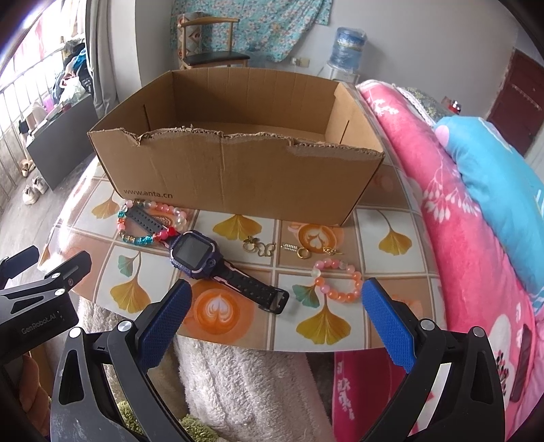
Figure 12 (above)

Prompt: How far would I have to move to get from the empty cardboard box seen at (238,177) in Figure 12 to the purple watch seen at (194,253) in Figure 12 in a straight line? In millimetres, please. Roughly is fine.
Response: 84 mm.

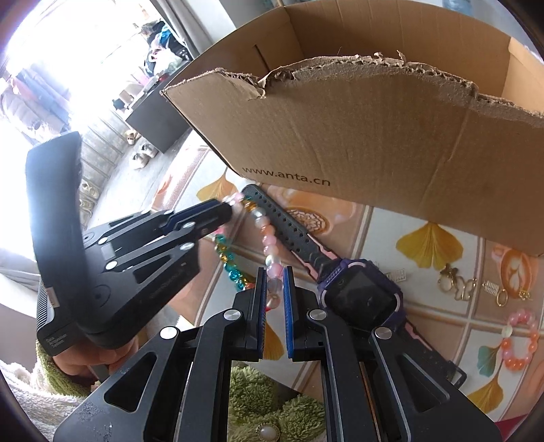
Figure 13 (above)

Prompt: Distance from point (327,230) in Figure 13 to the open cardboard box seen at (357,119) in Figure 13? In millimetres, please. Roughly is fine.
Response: 90 mm.

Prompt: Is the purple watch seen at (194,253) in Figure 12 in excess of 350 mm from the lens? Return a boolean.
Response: False

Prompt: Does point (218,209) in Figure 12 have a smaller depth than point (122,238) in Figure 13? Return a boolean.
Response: False

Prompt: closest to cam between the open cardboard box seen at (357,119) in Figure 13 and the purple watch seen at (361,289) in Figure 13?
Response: The open cardboard box.

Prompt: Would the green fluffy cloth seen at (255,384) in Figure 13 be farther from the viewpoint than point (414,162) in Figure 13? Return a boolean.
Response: True

